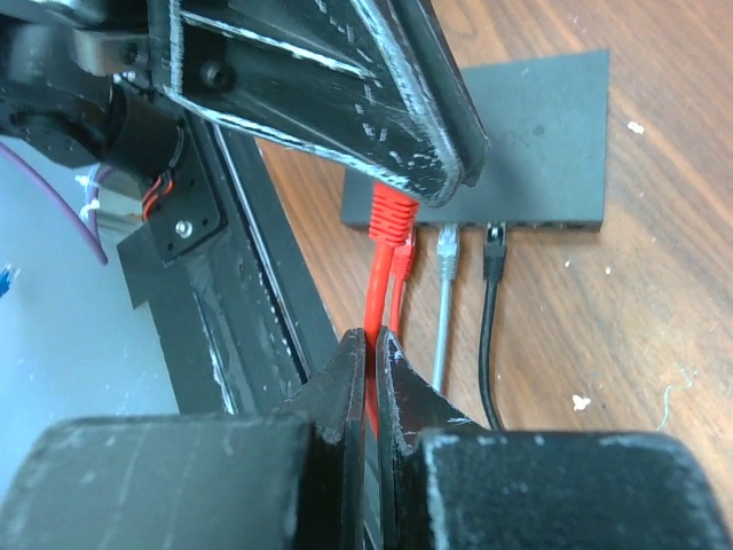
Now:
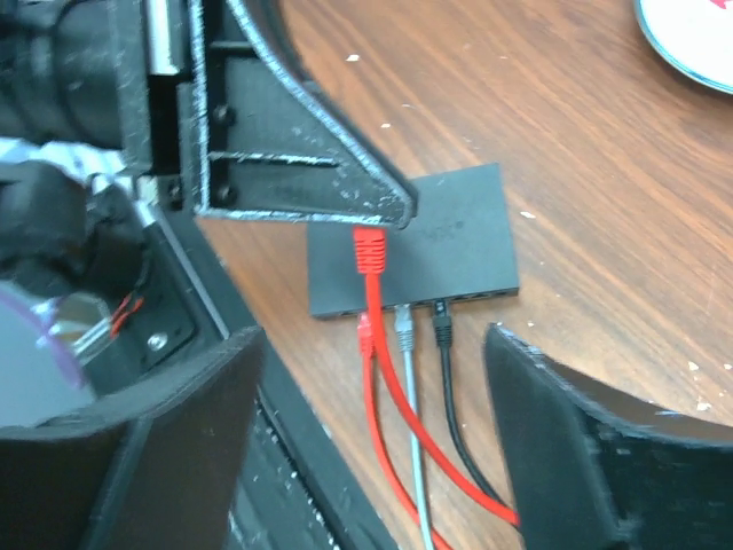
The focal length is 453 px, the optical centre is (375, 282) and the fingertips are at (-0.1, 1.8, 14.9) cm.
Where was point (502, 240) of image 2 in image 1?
[592, 157]
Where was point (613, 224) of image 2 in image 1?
out of view
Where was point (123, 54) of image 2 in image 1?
out of view
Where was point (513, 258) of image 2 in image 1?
[603, 183]
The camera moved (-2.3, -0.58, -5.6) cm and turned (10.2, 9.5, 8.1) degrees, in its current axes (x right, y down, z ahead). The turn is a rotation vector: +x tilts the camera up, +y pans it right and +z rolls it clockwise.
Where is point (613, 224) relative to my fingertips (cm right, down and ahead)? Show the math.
Same point in image 1: out of view, so can't triangulate
Estimated depth ≈ 33.2 cm
Right of the camera ≈ 17.6 cm
Down from the camera ≈ -4.3 cm
Offset = (right, down, depth) - fingertips = (17.6, -4.3, 33.2) - (-0.1, 1.8, 14.9) = (17.7, -6.1, 18.3) cm
Is that point where the fingertips would close? no
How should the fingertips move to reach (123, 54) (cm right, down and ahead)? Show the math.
Same point in image 1: out of view, so can't triangulate
Estimated depth ≈ 14.9 cm
Right of the camera ≈ -8.5 cm
Down from the camera ≈ -7.6 cm
Offset = (right, down, depth) - fingertips = (-8.5, -7.6, 14.9) - (-0.1, 1.8, 14.9) = (-8.4, -9.4, 0.0) cm
Is that point where the fingertips would close? no
